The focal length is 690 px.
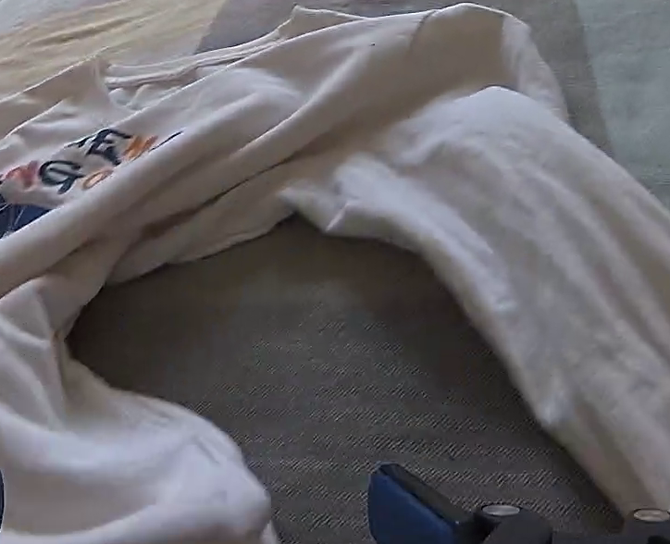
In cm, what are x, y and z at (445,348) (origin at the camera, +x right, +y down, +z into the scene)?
(3.7, 2.5, 22.9)

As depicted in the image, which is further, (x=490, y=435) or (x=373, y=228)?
(x=373, y=228)

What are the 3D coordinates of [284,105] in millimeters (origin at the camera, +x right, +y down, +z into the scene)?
(-21, -75, 307)

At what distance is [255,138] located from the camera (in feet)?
0.961

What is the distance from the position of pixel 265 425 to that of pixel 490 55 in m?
0.210

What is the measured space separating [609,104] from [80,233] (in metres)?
0.240

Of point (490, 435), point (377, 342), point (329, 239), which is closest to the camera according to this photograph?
point (490, 435)

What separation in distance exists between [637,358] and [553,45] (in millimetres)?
215

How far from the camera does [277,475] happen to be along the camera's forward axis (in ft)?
0.687

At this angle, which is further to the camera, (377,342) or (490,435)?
(377,342)

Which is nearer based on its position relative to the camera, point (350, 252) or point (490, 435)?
point (490, 435)

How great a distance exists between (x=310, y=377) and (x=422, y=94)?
15.1 cm

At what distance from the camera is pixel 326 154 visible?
0.974 feet

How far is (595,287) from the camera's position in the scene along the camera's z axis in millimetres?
201

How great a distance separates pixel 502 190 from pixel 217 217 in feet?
0.391

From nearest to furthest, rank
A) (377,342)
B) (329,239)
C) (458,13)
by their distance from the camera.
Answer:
1. (377,342)
2. (329,239)
3. (458,13)

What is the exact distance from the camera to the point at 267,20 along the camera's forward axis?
43.6 cm

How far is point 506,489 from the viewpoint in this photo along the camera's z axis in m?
0.190

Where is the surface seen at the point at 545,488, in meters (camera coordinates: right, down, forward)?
(0.063, 0.060, 0.186)

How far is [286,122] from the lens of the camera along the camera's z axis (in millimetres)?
294

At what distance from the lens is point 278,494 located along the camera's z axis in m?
0.205

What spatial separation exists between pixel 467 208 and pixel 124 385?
0.143m

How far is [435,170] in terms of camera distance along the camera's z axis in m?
0.266
